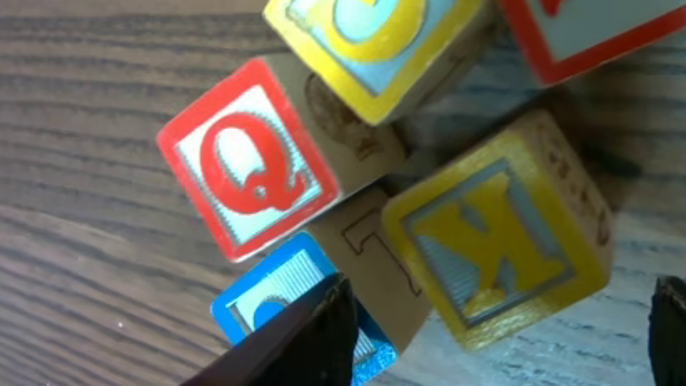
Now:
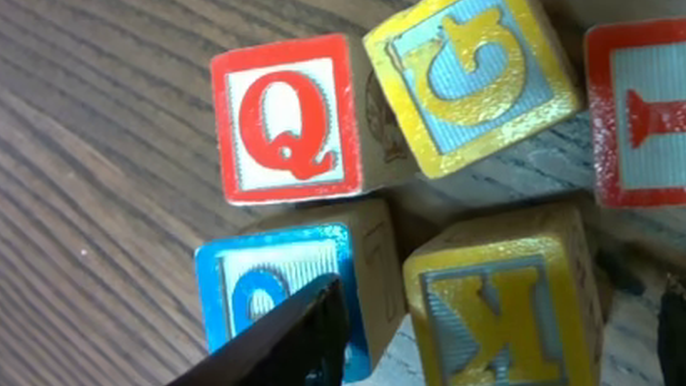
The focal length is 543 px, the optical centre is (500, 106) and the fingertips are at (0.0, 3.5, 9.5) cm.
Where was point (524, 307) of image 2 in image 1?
[508, 215]
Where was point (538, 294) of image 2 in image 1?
[515, 197]
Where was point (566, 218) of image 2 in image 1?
[529, 118]
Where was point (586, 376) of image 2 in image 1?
[592, 260]
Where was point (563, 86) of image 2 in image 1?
out of view
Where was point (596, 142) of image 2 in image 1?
[513, 25]
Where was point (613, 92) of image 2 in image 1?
out of view
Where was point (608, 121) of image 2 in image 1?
out of view
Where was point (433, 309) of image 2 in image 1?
[425, 250]
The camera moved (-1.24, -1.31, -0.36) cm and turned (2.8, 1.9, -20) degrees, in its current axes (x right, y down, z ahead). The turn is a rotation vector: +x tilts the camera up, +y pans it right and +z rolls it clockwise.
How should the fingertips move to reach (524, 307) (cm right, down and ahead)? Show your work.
Same point in image 1: (508, 215)
Lens distortion: small
Without the rotation = (508, 215) rotated by (-2.8, -1.9, 20) degrees = (447, 235)
Parallax in x = 447 - 524 = -77 px
Pixels from centre = 447 - 500 = -53 px
Depth = (focal length * move right - pixels from centre * move ahead) / parallax = (543 * (-1.24) - (-53) * (-0.36)) / (-77) = (-673.32 - 19.08) / (-77) = -692.4 / (-77) = 9.0 cm
Right of the camera = (x - centre x) * depth / focal length = (524 - 500) * 9.0 / 543 = 0.4 cm
Down from the camera = (y - centre y) * depth / focal length = (307 - 106) * 9.0 / 543 = 3.3 cm
From the fingertips = (right, down, depth) - fingertips = (0.4, 3.3, 9.0) - (0.0, 3.5, 9.5) = (0.4, -0.2, -0.5) cm
If I closed now, would that point be between the fingertips? yes
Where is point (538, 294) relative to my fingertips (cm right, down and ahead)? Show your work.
Same point in image 1: (515, 197)
Lens distortion: small
Without the rotation = (515, 197) rotated by (-2.8, -1.9, 20) degrees = (460, 221)
Parallax in x = 460 - 538 = -78 px
Pixels from centre = 460 - 500 = -40 px
Depth = (focal length * move right - pixels from centre * move ahead) / parallax = (543 * (-1.24) - (-40) * (-0.36)) / (-78) = (-673.32 - 14.4) / (-78) = -687.72 / (-78) = 8.8 cm
Right of the camera = (x - centre x) * depth / focal length = (538 - 500) * 8.8 / 543 = 0.6 cm
Down from the camera = (y - centre y) * depth / focal length = (294 - 106) * 8.8 / 543 = 3.0 cm
From the fingertips = (right, down, depth) - fingertips = (0.6, 3.0, 8.8) - (0.0, 3.5, 9.5) = (0.6, -0.5, -0.7) cm
If I closed now, would that point be between the fingertips? yes
